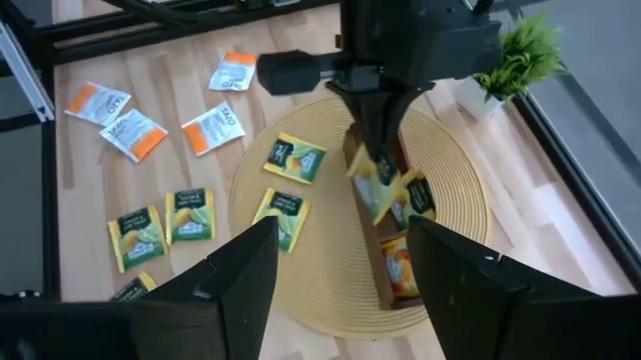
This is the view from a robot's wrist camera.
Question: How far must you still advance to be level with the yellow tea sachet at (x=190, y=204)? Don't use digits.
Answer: thirty-two centimetres

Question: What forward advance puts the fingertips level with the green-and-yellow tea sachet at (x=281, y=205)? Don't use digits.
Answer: thirty-two centimetres

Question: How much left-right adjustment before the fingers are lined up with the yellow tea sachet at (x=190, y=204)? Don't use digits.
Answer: nineteen centimetres to the left

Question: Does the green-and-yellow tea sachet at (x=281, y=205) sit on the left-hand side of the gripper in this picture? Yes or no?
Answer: yes

